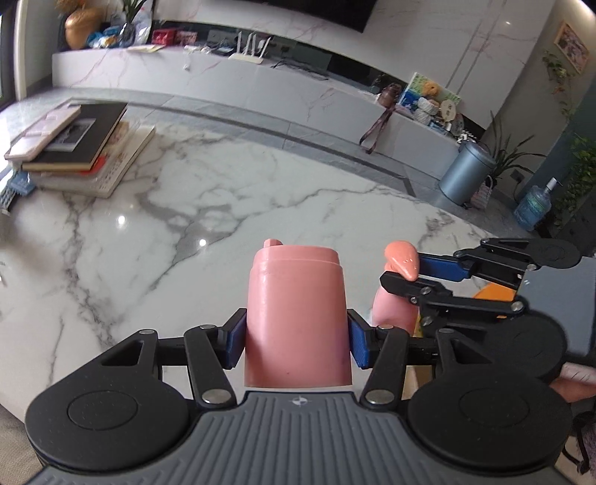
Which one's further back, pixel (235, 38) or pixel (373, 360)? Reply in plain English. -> It would be pixel (235, 38).
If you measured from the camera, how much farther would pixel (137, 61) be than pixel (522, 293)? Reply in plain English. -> By about 115 cm.
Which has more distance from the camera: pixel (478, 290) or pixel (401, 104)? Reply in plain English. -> Pixel (401, 104) is deeper.
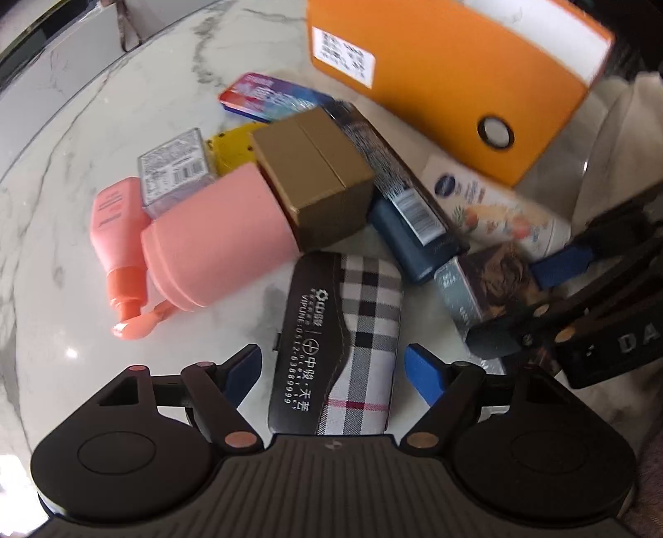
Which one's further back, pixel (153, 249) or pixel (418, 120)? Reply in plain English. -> It would be pixel (418, 120).
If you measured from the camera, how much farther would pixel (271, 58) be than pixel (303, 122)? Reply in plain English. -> By about 11 cm.
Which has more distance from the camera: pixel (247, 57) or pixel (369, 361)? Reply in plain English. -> Pixel (247, 57) is deeper.
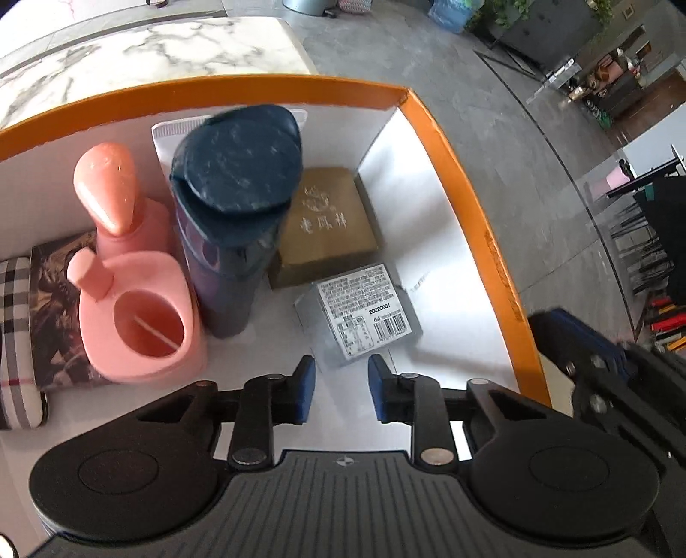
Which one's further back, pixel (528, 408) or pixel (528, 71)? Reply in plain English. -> It would be pixel (528, 71).
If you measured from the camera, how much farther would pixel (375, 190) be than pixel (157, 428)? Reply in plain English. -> By about 12 cm.
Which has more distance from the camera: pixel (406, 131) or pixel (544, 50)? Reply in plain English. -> Pixel (544, 50) is deeper.
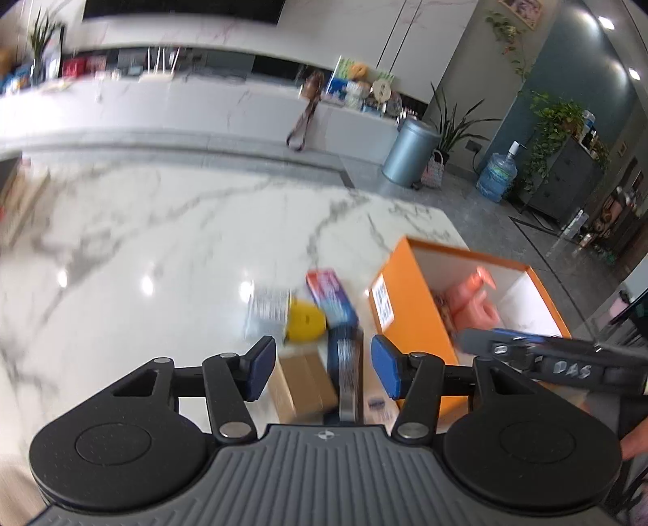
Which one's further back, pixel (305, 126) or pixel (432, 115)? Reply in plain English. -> It would be pixel (432, 115).
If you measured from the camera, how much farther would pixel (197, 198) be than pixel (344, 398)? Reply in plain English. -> By about 19 cm.
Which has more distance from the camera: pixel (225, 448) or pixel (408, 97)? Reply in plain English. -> Pixel (408, 97) is deeper.
